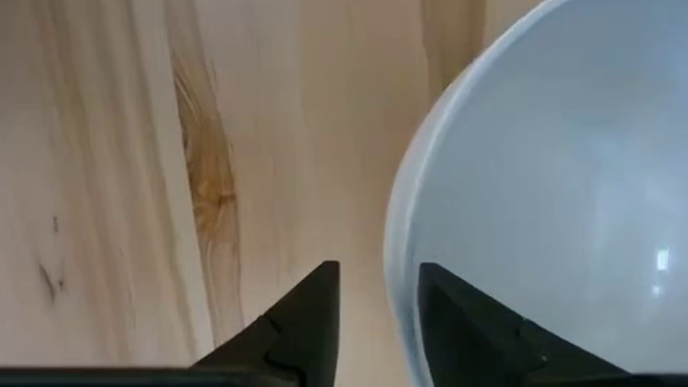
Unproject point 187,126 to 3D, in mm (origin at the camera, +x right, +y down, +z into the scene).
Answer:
(-56, -24, 157)

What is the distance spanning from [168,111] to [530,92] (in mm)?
123

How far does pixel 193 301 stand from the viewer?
16.3 cm

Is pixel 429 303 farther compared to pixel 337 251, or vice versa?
pixel 337 251

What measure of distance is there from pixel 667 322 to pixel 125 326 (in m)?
0.199

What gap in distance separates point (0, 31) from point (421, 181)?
14.3cm

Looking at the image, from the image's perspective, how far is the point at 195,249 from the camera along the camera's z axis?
161 mm

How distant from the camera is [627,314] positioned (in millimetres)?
162

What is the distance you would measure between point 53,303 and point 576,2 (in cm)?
18.7

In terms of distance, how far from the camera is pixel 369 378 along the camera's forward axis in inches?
7.15

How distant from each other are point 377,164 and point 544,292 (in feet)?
0.262

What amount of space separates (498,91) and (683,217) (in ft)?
0.290

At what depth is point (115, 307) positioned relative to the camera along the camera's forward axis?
0.156 metres

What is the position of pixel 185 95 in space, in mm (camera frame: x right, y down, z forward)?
(-56, -35, 157)

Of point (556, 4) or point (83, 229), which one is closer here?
point (556, 4)

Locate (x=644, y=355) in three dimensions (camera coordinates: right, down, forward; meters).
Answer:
(0.110, 0.059, 0.157)

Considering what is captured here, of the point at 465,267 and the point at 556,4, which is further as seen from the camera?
the point at 465,267

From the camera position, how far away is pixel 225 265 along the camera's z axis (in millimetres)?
164

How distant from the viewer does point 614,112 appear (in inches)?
5.93

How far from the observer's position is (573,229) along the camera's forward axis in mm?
165

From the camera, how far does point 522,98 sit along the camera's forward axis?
0.464 ft
